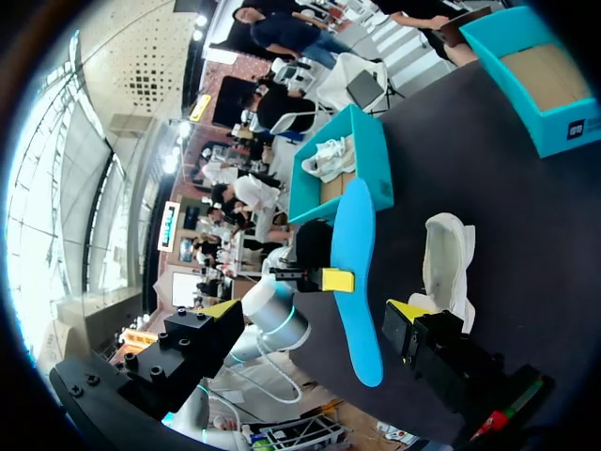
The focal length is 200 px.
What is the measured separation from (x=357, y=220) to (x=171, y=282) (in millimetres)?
6795

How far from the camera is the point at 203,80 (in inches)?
155.41

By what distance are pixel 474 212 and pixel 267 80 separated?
4.204 meters

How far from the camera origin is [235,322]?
0.094 m

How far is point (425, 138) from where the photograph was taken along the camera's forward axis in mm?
419

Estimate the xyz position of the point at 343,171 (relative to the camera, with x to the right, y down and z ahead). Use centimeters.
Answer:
(10.4, -21.5, 68.6)

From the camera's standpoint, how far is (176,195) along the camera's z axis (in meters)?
4.995

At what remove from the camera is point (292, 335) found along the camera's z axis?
0.398 m

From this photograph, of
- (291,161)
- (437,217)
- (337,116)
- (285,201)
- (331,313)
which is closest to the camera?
(437,217)

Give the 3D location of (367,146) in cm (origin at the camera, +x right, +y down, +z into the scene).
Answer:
(14.2, -22.6, 47.8)

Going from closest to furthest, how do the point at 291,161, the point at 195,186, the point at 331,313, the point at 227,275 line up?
the point at 331,313 → the point at 227,275 → the point at 291,161 → the point at 195,186

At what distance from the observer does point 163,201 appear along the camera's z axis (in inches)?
189.53

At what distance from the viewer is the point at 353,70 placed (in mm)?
1228

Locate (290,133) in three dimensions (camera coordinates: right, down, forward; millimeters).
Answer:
(-332, -1369, 2536)

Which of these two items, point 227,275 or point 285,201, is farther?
point 285,201

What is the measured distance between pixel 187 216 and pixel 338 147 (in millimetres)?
6140

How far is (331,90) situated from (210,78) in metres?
5.451

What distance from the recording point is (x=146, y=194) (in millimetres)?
4284

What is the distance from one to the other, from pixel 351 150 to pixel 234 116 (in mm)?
5816

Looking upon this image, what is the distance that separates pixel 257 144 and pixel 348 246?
4.964 meters

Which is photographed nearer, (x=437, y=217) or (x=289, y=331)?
(x=437, y=217)

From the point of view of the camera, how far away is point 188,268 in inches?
206.80

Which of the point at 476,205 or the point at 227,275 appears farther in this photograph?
the point at 227,275
